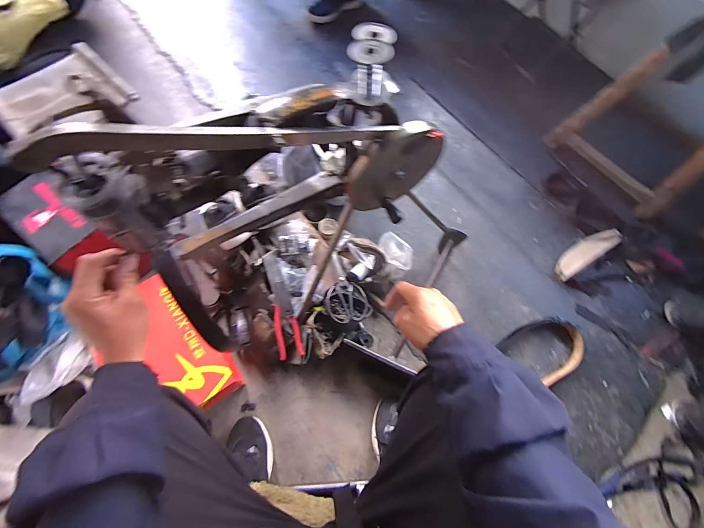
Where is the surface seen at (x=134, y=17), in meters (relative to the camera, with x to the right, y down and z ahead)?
(-0.702, -0.796, 1.090)

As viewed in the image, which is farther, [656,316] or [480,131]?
[480,131]

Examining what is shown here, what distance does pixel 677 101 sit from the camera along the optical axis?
0.949 meters

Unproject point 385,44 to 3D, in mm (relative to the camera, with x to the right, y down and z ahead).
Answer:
(33, -212, 327)

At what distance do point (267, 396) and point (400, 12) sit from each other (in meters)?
1.327

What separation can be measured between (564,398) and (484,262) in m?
0.362

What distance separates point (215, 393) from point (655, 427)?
38.54 inches

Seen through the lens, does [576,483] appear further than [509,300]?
No

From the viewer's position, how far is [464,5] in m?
1.155

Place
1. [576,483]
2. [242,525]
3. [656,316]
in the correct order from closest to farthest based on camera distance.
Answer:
[576,483] < [242,525] < [656,316]

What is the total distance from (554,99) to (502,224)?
0.484 meters

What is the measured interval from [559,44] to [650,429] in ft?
3.876

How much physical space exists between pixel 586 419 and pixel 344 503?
622mm

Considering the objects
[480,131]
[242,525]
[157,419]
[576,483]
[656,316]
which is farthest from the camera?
[480,131]

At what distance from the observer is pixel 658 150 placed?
103.9 cm

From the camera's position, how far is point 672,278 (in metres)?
0.910

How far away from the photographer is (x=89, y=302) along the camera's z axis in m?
0.344

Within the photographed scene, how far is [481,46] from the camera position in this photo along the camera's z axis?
1138 mm

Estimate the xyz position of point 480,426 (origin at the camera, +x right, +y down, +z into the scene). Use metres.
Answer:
(0.130, 0.165, 0.342)

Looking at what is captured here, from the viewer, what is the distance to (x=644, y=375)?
0.827 metres

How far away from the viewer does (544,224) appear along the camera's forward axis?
3.249 ft

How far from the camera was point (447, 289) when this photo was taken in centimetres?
88.8

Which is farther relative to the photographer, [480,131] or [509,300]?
[480,131]
